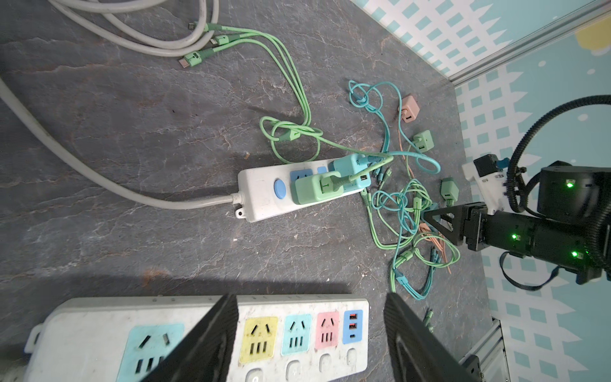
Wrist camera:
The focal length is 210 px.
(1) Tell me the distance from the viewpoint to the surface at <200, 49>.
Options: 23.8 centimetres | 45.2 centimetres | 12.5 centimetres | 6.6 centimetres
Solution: 23.8 centimetres
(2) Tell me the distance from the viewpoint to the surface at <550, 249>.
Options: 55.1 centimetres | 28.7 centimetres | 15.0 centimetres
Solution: 28.7 centimetres
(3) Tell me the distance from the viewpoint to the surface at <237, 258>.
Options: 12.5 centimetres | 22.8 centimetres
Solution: 22.8 centimetres
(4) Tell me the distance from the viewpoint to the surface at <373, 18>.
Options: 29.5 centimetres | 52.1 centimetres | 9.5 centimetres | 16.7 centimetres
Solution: 52.1 centimetres
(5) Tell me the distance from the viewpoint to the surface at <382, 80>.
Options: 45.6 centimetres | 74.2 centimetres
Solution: 45.6 centimetres
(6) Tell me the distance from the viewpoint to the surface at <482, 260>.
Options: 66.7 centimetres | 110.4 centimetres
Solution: 66.7 centimetres
